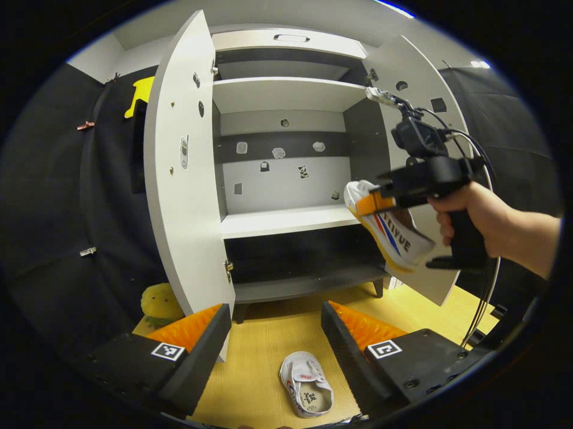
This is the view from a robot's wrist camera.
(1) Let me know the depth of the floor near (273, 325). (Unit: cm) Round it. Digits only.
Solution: 46
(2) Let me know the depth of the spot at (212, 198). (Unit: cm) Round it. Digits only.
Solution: 36
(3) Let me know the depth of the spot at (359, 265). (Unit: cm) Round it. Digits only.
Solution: 56
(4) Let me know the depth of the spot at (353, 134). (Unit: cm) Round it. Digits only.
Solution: 62
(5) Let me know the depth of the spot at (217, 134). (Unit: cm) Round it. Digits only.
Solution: 53
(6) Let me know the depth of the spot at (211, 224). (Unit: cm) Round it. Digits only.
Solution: 34
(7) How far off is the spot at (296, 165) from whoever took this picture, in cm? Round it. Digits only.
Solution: 67
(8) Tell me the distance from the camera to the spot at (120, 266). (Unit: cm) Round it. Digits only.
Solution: 64
